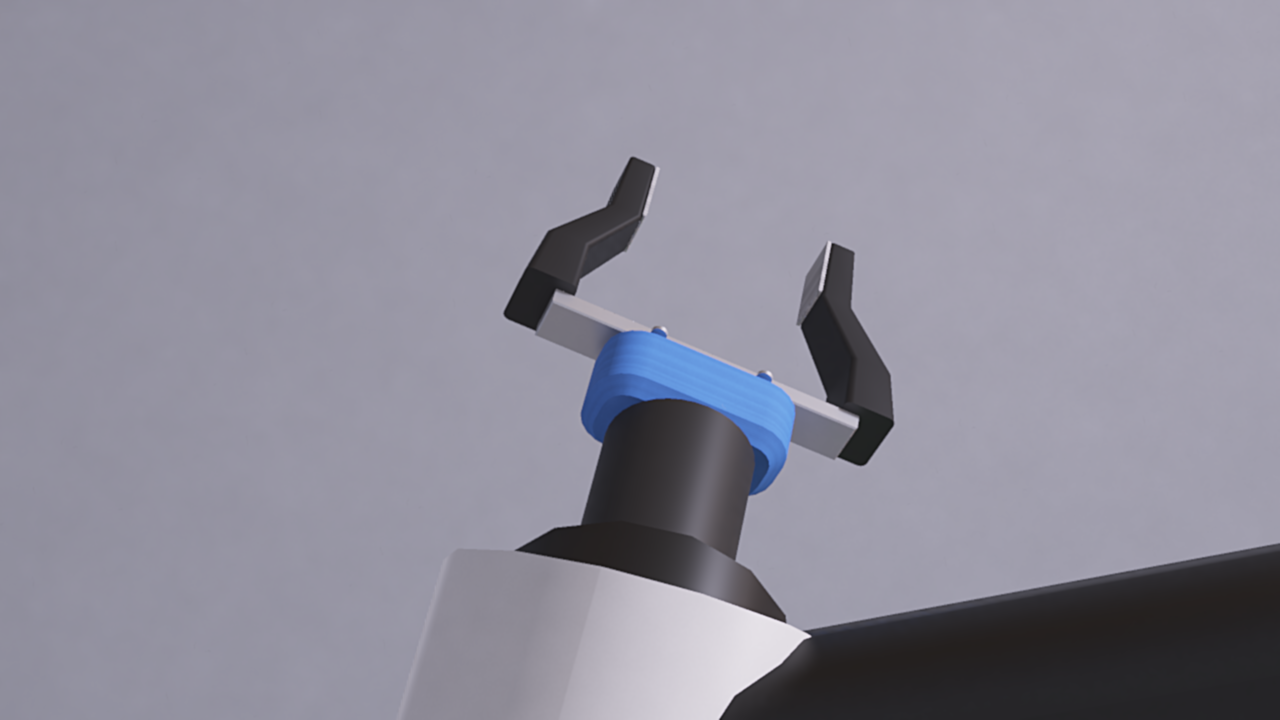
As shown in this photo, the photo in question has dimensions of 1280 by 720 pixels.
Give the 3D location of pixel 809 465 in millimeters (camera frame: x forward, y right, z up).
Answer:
(1916, 138, -86)

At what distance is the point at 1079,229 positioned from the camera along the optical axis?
1969mm

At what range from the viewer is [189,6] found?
6.629 feet

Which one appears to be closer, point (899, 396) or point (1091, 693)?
point (1091, 693)

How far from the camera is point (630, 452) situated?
652mm

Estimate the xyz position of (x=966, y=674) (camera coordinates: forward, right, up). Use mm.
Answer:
(528, 73, -71)

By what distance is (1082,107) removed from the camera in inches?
78.63

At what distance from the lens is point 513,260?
1.961 metres

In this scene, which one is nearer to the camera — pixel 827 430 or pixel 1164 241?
pixel 827 430

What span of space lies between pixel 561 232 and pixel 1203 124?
139.0 cm

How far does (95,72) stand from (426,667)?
152.9 centimetres

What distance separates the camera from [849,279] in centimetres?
74.5

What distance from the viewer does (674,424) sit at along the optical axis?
2.155ft

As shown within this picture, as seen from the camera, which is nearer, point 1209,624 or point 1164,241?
point 1209,624

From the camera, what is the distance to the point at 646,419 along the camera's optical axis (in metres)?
0.660

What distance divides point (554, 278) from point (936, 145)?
1335 millimetres

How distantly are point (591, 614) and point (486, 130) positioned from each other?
147.5cm

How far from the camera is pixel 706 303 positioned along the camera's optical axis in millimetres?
1952

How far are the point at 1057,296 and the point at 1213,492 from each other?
0.670 ft

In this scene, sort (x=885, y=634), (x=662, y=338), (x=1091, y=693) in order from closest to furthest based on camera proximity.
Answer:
(x=1091, y=693), (x=885, y=634), (x=662, y=338)

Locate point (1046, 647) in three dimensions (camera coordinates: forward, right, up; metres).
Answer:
(0.526, 0.091, -0.064)

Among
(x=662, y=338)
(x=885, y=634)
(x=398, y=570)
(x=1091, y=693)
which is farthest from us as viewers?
(x=398, y=570)

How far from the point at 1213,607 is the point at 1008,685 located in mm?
48
